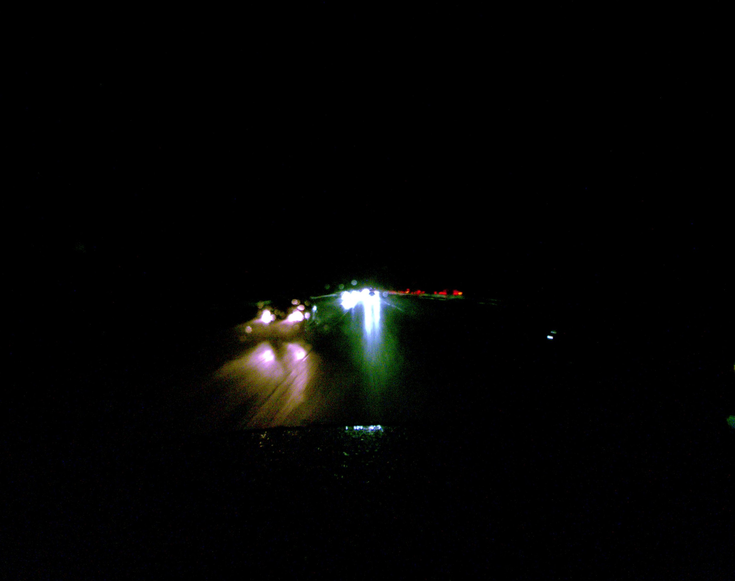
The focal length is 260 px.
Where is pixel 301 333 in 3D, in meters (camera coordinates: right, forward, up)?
(-2.63, 10.00, -1.54)

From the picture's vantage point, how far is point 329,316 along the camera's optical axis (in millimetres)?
17389

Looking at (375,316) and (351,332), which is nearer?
(351,332)

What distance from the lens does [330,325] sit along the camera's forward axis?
42.5 feet

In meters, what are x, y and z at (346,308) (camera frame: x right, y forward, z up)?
(-2.17, 25.14, -1.47)

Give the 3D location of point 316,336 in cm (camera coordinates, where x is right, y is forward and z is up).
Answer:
(-204, 1008, -166)

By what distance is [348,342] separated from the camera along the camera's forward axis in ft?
28.4

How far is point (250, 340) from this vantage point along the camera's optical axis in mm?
9446

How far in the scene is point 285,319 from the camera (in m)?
9.76

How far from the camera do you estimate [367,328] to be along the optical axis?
11.7 meters

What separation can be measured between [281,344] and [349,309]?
14.4 metres

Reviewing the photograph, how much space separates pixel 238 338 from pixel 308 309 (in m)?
3.08

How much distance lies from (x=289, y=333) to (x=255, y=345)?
4.41ft

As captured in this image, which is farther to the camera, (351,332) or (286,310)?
(351,332)

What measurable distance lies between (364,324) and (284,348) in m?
5.53

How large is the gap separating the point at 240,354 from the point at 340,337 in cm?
333

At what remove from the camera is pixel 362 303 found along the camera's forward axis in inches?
1283

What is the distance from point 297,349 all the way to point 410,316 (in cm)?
960

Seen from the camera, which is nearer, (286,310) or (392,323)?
(286,310)

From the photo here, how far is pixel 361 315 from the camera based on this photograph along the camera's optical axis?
1756cm

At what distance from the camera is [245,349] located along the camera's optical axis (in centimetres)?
800

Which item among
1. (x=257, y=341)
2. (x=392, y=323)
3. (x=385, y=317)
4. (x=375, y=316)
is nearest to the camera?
(x=257, y=341)

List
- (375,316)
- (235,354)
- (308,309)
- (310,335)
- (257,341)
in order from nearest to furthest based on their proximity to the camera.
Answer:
(235,354)
(257,341)
(310,335)
(308,309)
(375,316)
